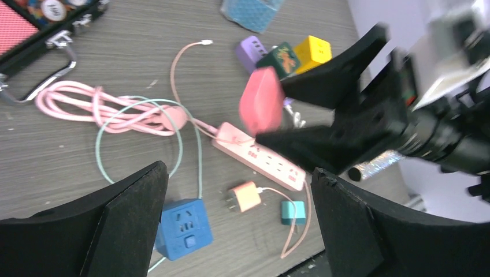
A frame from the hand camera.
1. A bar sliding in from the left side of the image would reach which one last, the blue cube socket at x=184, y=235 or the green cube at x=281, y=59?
The green cube
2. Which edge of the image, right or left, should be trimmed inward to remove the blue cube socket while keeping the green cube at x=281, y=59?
Left
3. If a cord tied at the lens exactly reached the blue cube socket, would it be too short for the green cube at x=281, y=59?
Yes
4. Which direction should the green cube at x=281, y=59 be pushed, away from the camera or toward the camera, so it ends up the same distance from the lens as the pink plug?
Toward the camera
